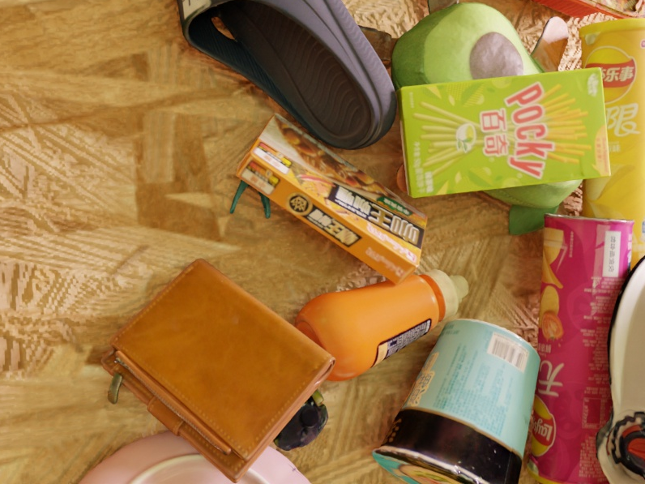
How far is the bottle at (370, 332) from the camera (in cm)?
58.2
